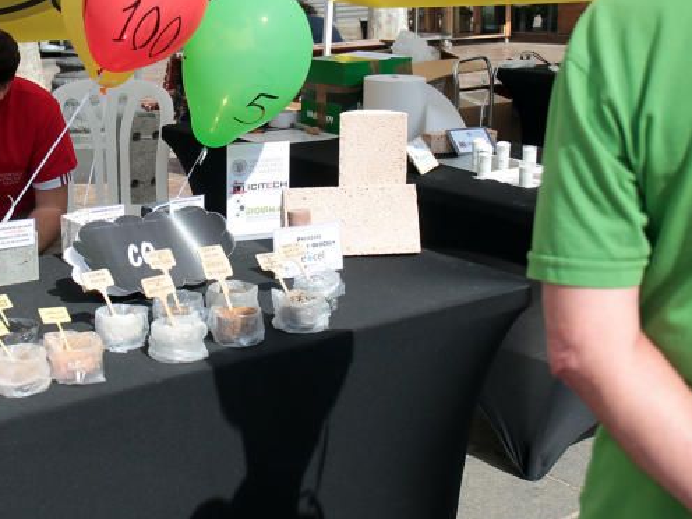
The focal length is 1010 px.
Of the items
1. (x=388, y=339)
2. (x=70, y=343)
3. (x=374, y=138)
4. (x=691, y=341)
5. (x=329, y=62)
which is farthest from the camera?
(x=329, y=62)

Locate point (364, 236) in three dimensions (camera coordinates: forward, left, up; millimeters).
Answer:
(2370, -40, 54)

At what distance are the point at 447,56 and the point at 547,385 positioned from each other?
382 centimetres

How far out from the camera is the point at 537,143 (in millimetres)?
5329

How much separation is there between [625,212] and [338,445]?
1193 millimetres

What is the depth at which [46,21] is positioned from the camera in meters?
3.71

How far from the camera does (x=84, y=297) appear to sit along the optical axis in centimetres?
205

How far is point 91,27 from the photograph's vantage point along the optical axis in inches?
91.6

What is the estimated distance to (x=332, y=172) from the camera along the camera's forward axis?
3.44 meters

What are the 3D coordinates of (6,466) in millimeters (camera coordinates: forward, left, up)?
(1494, 512, -314)

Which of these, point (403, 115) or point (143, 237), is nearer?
point (143, 237)

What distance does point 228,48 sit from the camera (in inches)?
91.3

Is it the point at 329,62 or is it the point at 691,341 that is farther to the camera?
the point at 329,62

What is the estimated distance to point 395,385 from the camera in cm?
207

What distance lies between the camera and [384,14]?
34.8 feet

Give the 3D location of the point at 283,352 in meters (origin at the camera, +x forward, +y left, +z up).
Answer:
(1.81, 0.11, -0.16)

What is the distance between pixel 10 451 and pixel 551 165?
0.95 meters

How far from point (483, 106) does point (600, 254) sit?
4.14m

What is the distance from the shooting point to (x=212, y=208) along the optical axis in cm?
368

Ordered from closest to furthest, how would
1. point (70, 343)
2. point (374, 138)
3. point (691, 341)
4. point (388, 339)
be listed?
point (691, 341) → point (70, 343) → point (388, 339) → point (374, 138)

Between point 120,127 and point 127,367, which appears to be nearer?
point 127,367

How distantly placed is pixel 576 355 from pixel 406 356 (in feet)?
3.65

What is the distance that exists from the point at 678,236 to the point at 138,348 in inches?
42.8
